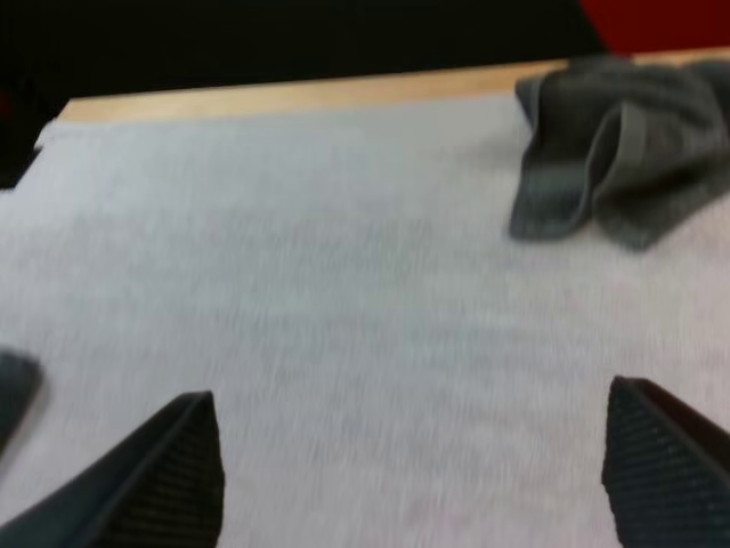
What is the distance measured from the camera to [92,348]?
24.47 inches

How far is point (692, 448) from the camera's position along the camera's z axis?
87 mm

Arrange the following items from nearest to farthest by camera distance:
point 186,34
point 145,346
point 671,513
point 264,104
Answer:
point 671,513 → point 145,346 → point 264,104 → point 186,34

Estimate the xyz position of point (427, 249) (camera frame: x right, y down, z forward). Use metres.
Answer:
(0.044, -0.029, 0.562)

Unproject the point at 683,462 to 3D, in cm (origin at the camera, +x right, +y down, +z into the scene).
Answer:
(3.9, 2.2, 8.8)

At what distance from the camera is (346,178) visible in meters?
0.65

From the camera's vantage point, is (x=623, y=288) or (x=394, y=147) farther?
(x=394, y=147)

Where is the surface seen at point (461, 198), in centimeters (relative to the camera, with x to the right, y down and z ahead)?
(7.4, -7.3, 58.3)

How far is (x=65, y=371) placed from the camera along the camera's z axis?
61.6 centimetres

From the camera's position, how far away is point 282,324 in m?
0.57

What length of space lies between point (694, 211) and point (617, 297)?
0.09 m

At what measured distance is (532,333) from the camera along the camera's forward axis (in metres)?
0.48

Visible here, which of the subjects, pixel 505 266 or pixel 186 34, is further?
pixel 186 34

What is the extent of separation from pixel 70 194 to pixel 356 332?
424 mm

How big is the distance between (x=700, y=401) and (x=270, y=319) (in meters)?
0.32

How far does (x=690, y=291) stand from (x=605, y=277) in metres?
0.06

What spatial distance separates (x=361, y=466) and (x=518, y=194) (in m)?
0.25

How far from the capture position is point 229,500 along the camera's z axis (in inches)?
19.16

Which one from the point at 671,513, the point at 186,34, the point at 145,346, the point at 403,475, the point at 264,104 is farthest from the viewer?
the point at 186,34

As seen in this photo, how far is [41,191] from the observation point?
799 mm

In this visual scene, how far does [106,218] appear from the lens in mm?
728

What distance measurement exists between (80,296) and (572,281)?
1.497 ft

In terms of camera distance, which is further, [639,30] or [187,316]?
[639,30]
